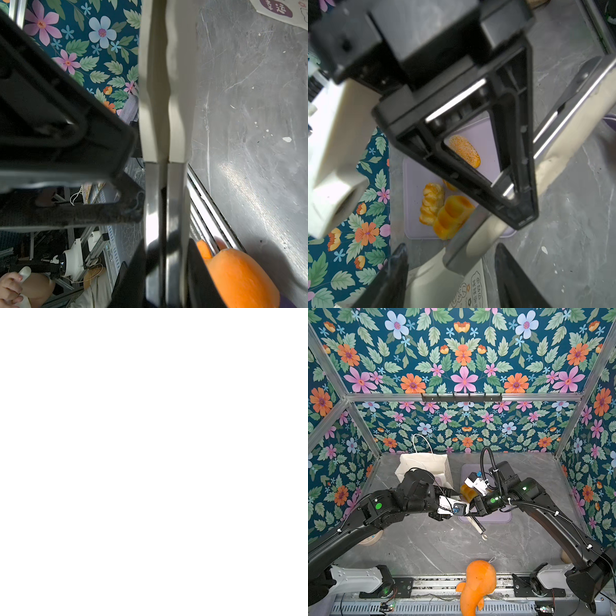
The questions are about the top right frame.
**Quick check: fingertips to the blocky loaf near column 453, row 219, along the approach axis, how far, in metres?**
I'd say 0.229 m.

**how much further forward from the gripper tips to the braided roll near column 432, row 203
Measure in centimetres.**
31.0 cm from the fingertips.

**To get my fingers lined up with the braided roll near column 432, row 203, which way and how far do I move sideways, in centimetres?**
Around 4.9 cm left.

